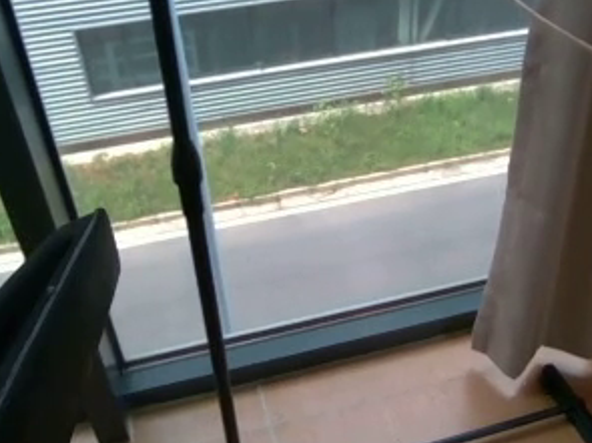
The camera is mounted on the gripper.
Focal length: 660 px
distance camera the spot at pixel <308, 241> approximately 140.8 cm
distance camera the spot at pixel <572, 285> approximately 127.6 cm
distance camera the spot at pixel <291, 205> approximately 135.4 cm
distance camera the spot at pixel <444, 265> approximately 152.8 cm
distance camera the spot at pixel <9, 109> approximately 93.9 cm
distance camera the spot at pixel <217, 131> approximately 121.6 cm
